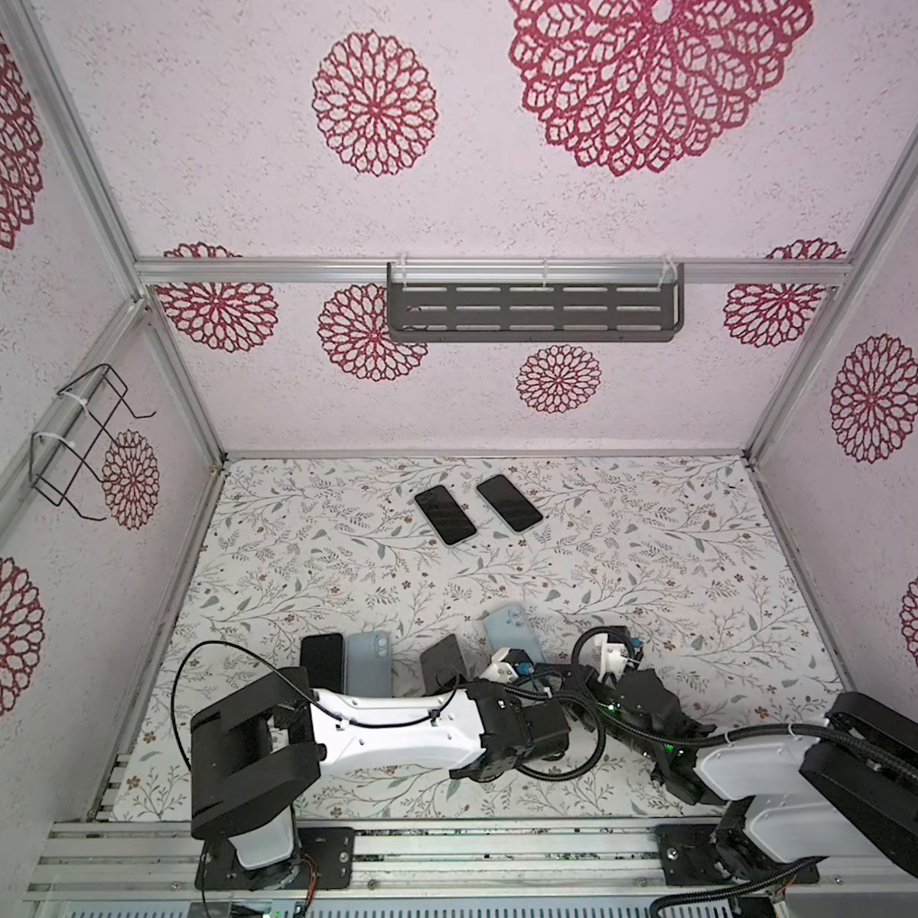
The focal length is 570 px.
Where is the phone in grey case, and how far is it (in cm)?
(450, 522), 111.9 cm
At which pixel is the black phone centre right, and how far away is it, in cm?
(511, 504), 114.5 cm
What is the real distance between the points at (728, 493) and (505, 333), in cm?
59.0
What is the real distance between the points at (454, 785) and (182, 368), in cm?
88.5
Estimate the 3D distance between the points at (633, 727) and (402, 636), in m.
0.42
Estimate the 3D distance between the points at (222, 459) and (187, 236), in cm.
48.1
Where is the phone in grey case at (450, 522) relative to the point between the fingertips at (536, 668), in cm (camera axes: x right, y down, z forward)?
-13.4, -21.5, 26.0
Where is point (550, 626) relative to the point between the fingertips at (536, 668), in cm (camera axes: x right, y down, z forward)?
4.0, -3.7, 12.1
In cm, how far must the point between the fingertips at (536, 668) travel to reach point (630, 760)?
19.2
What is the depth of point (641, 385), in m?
1.16
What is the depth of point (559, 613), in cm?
99.7
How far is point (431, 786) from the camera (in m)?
0.82
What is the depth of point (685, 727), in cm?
70.1
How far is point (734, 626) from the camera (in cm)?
98.2
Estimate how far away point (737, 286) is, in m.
0.99
